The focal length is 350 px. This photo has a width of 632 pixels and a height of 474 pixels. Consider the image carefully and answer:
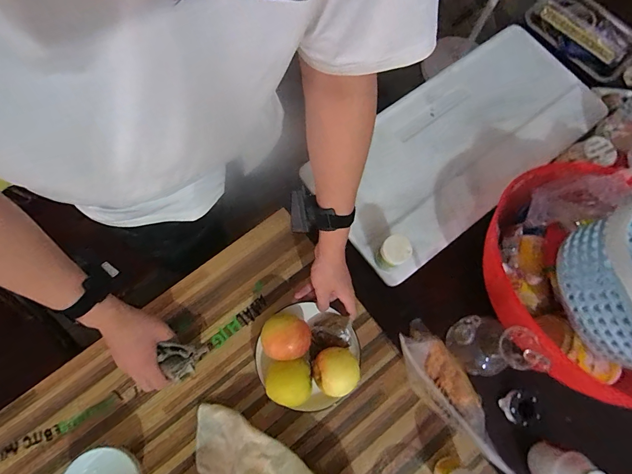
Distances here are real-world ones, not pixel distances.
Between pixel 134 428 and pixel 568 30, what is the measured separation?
1.197 m

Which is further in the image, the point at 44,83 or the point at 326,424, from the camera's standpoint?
the point at 326,424

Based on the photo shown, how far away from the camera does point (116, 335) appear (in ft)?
1.633

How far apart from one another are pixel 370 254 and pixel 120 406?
0.505 metres

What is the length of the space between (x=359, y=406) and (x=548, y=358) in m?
0.299

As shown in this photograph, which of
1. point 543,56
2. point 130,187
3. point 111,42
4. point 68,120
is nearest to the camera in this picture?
point 111,42

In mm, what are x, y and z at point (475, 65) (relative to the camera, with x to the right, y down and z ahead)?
(358, -385, 788)

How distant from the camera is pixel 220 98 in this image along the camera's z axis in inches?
12.39

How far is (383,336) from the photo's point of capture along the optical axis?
2.049 ft

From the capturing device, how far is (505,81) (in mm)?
793

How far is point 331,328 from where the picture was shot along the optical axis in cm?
59.3

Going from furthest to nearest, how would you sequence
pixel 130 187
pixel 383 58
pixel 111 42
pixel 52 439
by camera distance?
pixel 52 439 > pixel 130 187 > pixel 383 58 > pixel 111 42

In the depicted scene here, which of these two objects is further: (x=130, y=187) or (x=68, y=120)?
(x=130, y=187)

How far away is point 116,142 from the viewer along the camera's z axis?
30.6 centimetres

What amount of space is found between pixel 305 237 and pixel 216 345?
9.93 inches

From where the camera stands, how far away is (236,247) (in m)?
0.670

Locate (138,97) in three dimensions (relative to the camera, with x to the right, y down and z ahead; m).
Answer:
(-0.139, -0.110, 0.276)

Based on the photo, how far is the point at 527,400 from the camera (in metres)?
0.615

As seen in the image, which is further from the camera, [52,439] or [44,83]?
[52,439]

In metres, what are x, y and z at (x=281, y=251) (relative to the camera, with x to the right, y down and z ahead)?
(-0.064, 0.027, 0.664)

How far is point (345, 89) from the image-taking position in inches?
14.59

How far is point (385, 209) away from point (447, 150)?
7.52 inches

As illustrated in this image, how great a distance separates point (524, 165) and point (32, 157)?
2.567 feet
